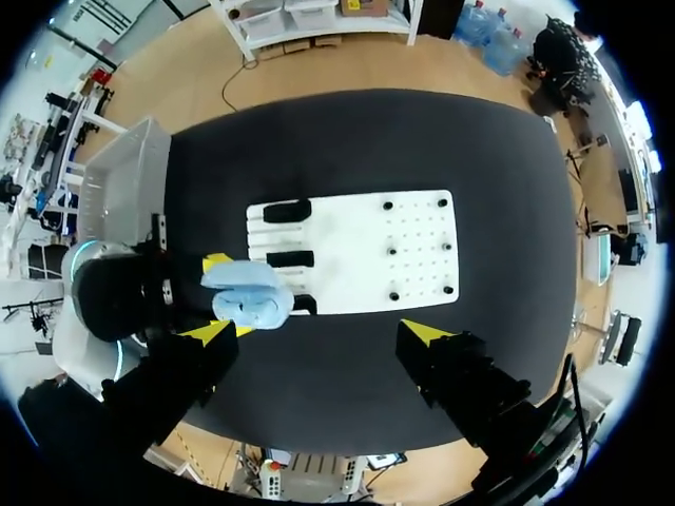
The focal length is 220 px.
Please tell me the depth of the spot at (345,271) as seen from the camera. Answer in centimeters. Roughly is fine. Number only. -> 29
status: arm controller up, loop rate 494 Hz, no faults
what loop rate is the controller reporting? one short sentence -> The controller is reporting a loop rate of 494 Hz.
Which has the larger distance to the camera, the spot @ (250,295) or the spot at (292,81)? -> spot at (292,81)
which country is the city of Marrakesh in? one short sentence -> Marrakesh is in Morocco.
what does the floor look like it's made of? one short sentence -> It looks like light wood or a wood-effect covering.
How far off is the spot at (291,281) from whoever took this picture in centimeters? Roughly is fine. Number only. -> 30
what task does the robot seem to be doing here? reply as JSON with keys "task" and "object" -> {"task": "holding or moving an item beside a board on the table", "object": "light blue item"}
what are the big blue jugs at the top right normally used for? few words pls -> Holding drinking water
